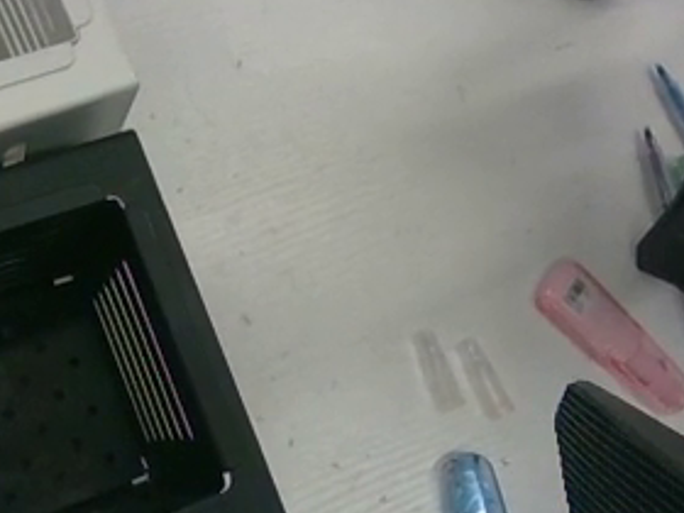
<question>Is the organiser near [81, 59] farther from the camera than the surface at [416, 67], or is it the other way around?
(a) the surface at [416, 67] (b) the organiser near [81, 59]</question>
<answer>a</answer>
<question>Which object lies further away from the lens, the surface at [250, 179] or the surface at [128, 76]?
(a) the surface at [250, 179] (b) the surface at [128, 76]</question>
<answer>a</answer>
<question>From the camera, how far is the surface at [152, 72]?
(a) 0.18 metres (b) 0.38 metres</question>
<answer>b</answer>
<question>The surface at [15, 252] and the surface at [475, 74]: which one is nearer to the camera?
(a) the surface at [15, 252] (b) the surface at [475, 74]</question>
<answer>a</answer>
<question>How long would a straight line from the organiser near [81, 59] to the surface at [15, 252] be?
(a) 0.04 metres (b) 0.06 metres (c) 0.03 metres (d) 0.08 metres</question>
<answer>b</answer>
